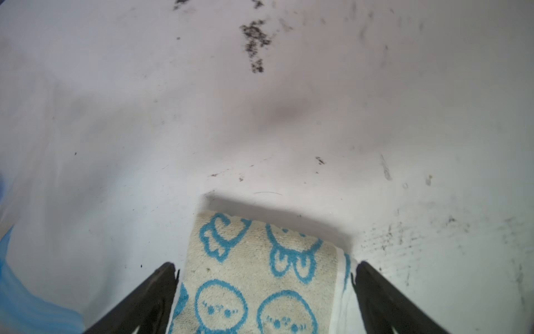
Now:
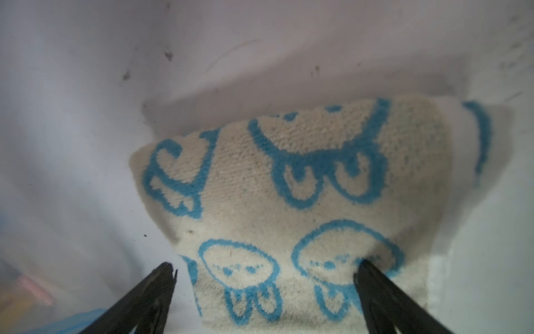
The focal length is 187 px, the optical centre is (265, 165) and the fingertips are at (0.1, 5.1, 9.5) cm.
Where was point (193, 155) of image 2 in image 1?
[236, 228]
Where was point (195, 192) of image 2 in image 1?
[228, 246]
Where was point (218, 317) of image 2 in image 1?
out of view
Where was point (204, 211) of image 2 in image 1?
[227, 258]
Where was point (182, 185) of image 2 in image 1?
[222, 240]
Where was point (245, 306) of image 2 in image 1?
out of view
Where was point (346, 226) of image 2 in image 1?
[293, 296]
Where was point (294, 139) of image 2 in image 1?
[284, 240]
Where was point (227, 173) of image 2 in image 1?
[250, 244]
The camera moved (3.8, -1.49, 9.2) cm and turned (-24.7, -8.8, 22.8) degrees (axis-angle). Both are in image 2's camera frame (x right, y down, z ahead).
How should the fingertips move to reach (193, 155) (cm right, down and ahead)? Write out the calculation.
Match in image 1: (236, 228)
Lens distortion: small
Corrected for the turn = (236, 228) rotated by (24.7, 8.8, -22.8) degrees = (275, 147)
Disparity in x = 275 - 193 = 82 px
Pixels from centre = 275 - 265 = 10 px
Depth = (focal length · move right - pixels from centre · move ahead) / disparity = (187 · 3.8 - 10 · 9.2) / 82 = (710.6 - 92) / 82 = 618.6 / 82 = 7.5 cm
Right of the camera = (x - centre x) · depth / focal length = (193 - 265) · 7.5 / 187 = -2.9 cm
Down from the camera = (y - centre y) · depth / focal length = (155 - 165) · 7.5 / 187 = -0.4 cm
From the fingertips = (right, down, depth) - fingertips = (-2.9, -0.4, 7.5) - (0.1, 5.1, 9.5) = (-3.0, -5.5, -2.0) cm
Between the fingers? no
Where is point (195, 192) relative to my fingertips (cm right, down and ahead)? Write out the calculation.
Match in image 1: (228, 246)
Lens distortion: small
Corrected for the turn = (228, 246) rotated by (24.7, 8.8, -22.8) degrees = (275, 164)
Disparity in x = 275 - 195 = 80 px
Pixels from centre = 275 - 265 = 10 px
Depth = (focal length · move right - pixels from centre · move ahead) / disparity = (187 · 3.8 - 10 · 9.2) / 80 = (710.6 - 92) / 80 = 618.6 / 80 = 7.7 cm
Right of the camera = (x - centre x) · depth / focal length = (195 - 265) · 7.7 / 187 = -2.9 cm
Down from the camera = (y - centre y) · depth / focal length = (192 - 165) · 7.7 / 187 = 1.1 cm
From the fingertips = (right, down, depth) - fingertips = (-2.9, 1.1, 7.7) - (0.1, 5.1, 9.5) = (-3.0, -4.0, -1.8) cm
Between the fingers? no
